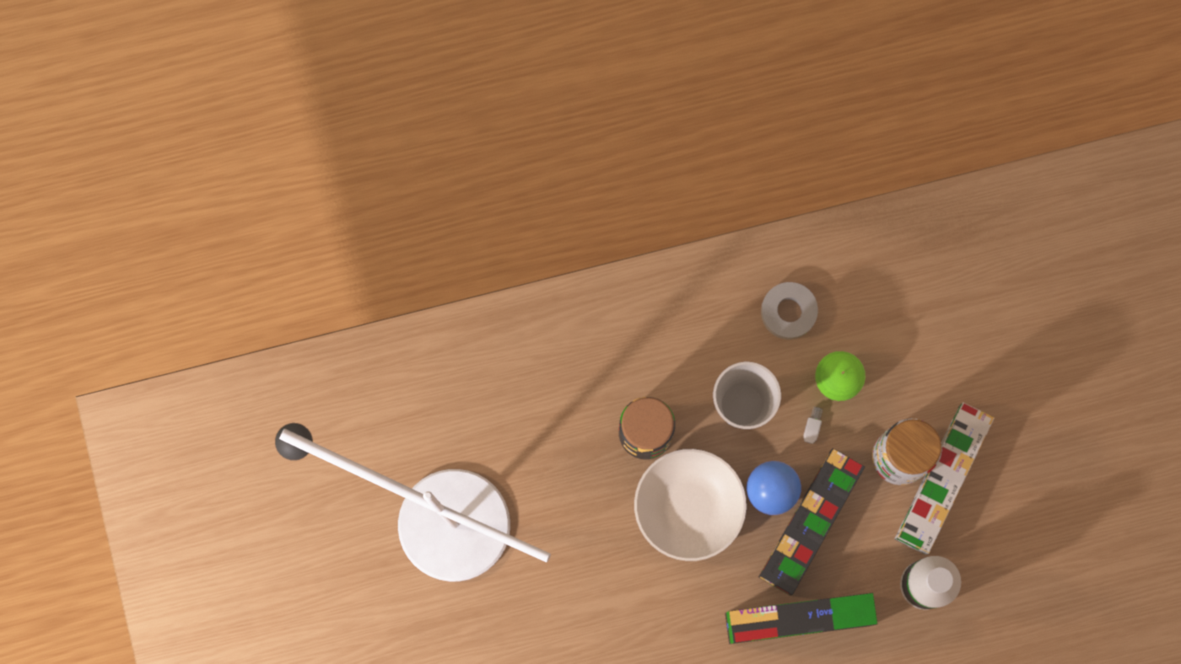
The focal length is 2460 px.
1. So how far away from us is the box seen at (800, 618) in this picture?
A: 2.96 metres B: 5.46 metres C: 1.61 metres D: 0.87 metres
A
2. Calculate the distance from the box seen at (800, 618) to pixel (814, 557).
A: 0.12 metres B: 0.08 metres C: 0.18 metres D: 0.27 metres
A
3. What distance is the plug seen at (813, 425) from the camera at?
A: 4.42 metres B: 3.07 metres
B
4. How far into the scene is pixel (822, 600), counting from the camera?
A: 1.37 metres B: 2.97 metres
B
5. distance from camera to pixel (933, 566)?
A: 5.99 metres B: 2.95 metres C: 1.45 metres
B
6. what is distance of pixel (784, 289) to the camera
A: 17.05 metres B: 5.46 metres C: 3.09 metres D: 9.65 metres
C
